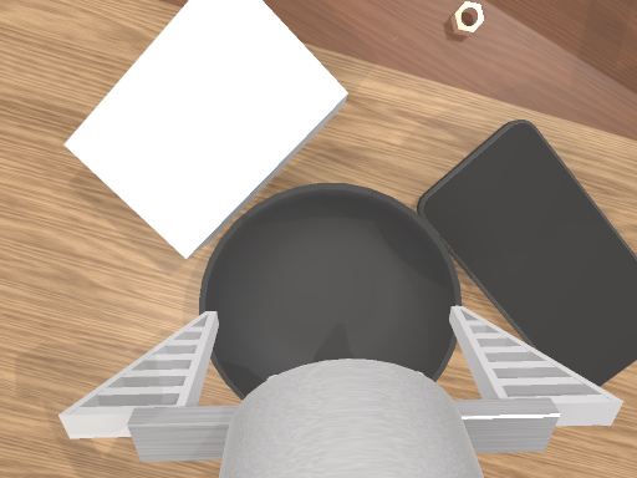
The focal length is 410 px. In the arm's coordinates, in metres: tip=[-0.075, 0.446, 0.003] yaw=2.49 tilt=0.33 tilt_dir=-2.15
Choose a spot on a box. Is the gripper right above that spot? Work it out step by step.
Box: pixel (207, 118)
Where the gripper would land: (330, 266)
Offset right in the image ~ -0.053 m
Offset up in the image ~ 0.076 m
Image right, in the arm's axes = (cos(yaw), sin(yaw)) = (cos(2.49), sin(2.49)) = (-0.795, 0.606)
Image up, in the arm's axes = (-sin(yaw), cos(yaw)) = (-0.606, -0.795)
Move = offset right * image right + offset up * image up = -0.053 * (-0.795, 0.606) + 0.076 * (-0.606, -0.795) = (-0.004, -0.093) m
Target = tip + move = (-0.075, 0.446) + (-0.004, -0.093) = (-0.079, 0.353) m
Distance to move = sqrt((-0.004)**2 + (-0.093)**2) = 0.093 m
Lined up (within 0.02 m)? 0.093 >= 0.02, so no
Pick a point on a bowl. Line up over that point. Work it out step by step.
Bowl: pixel (329, 285)
Where the gripper would land: (330, 266)
Offset right in the image ~ -0.002 m
Offset up in the image ~ -0.011 m
Image right, in the arm's axes = (cos(yaw), sin(yaw)) = (cos(2.49), sin(2.49)) = (-0.795, 0.606)
Image up, in the arm's axes = (-sin(yaw), cos(yaw)) = (-0.606, -0.795)
Move = offset right * image right + offset up * image up = -0.002 * (-0.795, 0.606) + (-0.011) * (-0.606, -0.795) = (0.008, 0.008) m
Target = tip + move = (-0.075, 0.446) + (0.008, 0.008) = (-0.067, 0.454) m
Distance to move = sqrt(0.008**2 + 0.008**2) = 0.011 m
Lined up before the move (within 0.02 m)? 0.011 < 0.02, so yes
